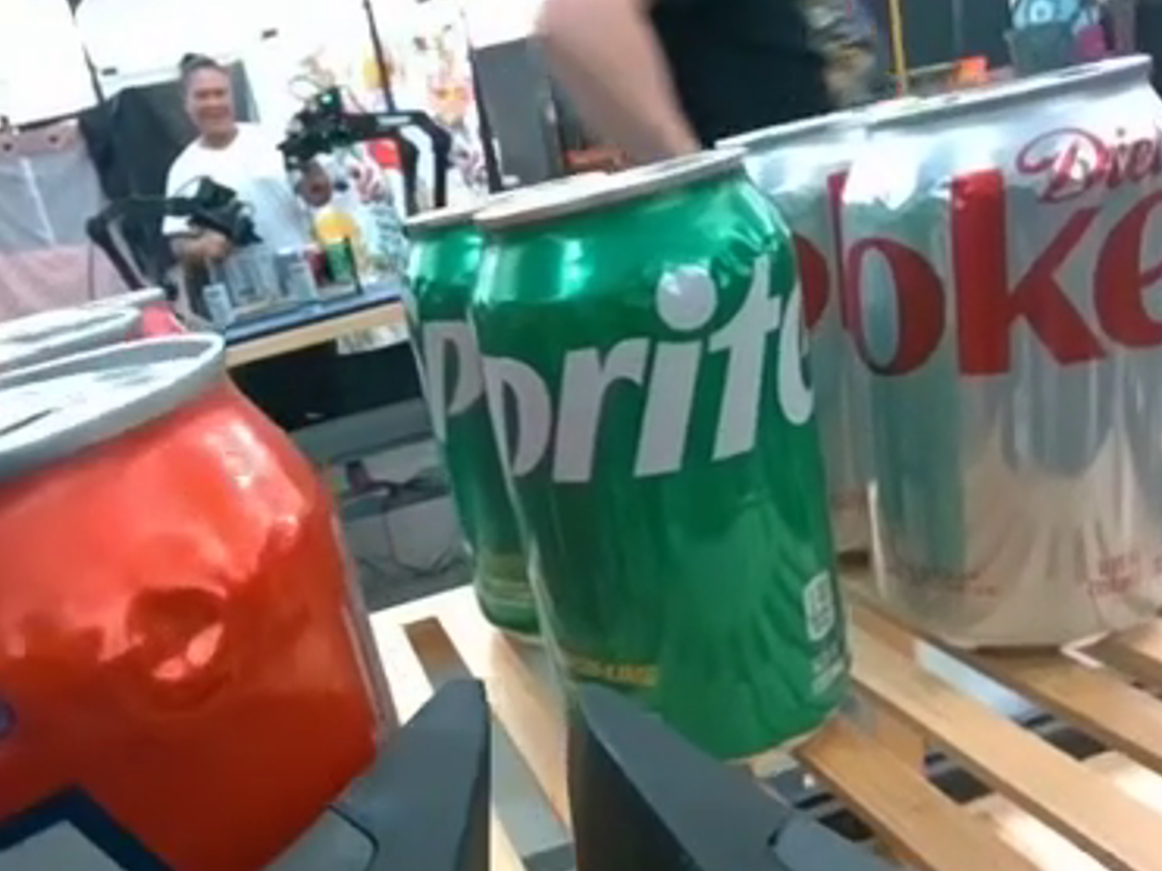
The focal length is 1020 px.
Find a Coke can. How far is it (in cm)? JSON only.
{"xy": [1013, 195], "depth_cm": 19.3}
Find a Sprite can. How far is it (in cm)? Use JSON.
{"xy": [637, 299], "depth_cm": 17.7}
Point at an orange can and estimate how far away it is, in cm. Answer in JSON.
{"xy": [4, 706], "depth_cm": 8.1}
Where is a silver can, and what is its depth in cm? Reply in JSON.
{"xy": [797, 151], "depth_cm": 26.0}
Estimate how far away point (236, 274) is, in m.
3.156
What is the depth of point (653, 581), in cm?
19.8
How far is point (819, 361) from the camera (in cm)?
25.1
